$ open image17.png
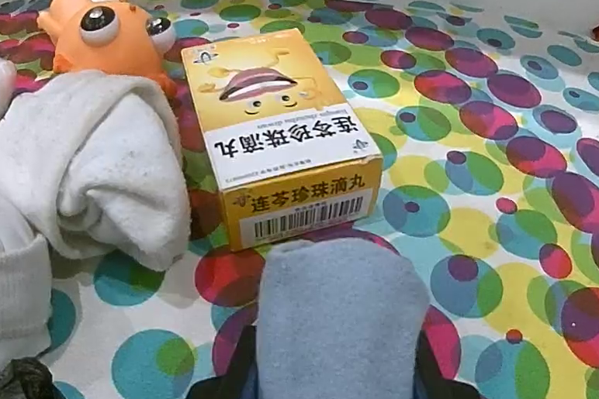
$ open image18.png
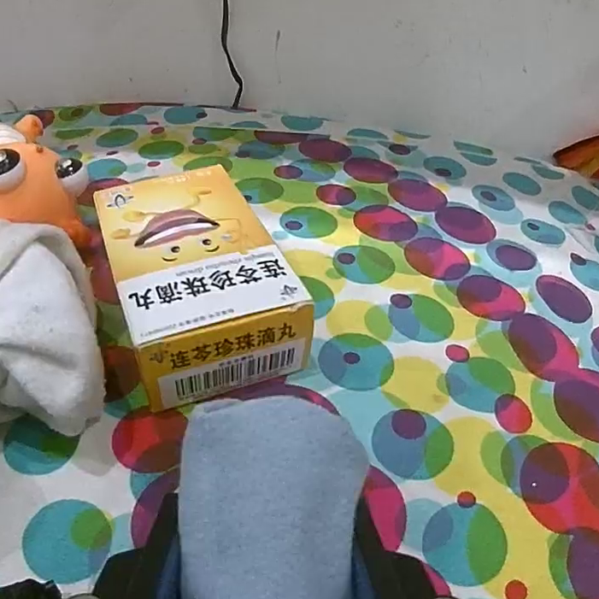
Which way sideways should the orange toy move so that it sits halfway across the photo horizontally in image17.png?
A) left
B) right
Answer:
B
